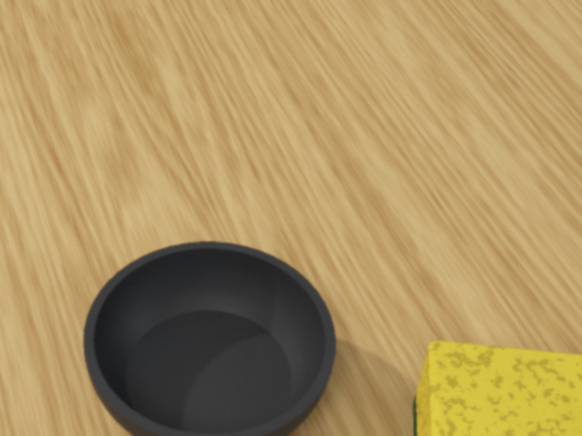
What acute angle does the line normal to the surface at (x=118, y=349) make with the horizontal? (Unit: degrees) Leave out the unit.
37

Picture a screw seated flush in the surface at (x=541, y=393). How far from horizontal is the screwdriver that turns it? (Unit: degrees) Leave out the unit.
90

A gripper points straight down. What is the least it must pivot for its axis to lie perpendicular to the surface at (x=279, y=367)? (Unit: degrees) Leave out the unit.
0

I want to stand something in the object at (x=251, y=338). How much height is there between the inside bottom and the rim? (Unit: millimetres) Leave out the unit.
22

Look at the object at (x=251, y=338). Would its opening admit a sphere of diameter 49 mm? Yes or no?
yes

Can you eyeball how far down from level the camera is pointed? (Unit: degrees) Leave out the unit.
46

